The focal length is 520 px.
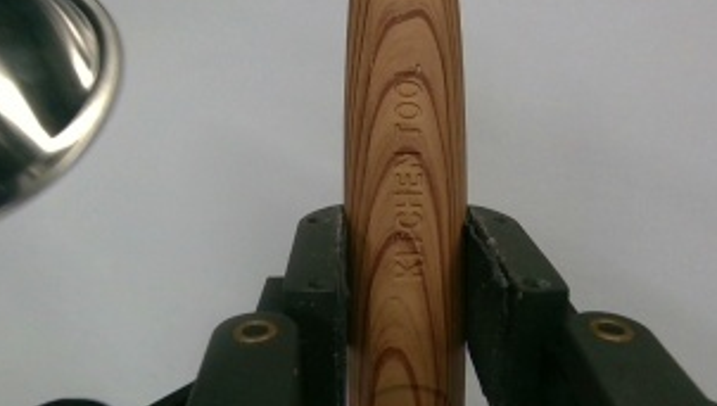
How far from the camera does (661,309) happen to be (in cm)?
16.1

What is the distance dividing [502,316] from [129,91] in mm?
191

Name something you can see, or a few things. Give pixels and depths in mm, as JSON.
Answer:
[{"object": "grained handle", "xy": [407, 188], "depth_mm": 96}]

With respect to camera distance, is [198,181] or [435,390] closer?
[435,390]

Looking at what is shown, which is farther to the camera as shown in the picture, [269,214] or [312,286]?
[269,214]

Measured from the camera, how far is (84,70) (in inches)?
8.59

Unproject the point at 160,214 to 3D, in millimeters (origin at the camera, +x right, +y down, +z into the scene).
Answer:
(-71, 5, 187)

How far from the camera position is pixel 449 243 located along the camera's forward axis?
9.6cm

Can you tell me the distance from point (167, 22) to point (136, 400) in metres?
0.162

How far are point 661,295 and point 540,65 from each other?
0.339ft

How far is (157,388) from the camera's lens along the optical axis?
0.156 m

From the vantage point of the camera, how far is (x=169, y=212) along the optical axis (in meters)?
0.187

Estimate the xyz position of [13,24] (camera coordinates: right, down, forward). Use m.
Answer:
(-0.148, -0.076, 0.229)

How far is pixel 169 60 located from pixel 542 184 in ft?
0.527

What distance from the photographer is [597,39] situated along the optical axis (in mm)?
220

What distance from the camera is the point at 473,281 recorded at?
0.306ft

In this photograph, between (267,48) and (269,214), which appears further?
(267,48)

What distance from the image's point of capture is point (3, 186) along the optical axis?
0.633 ft
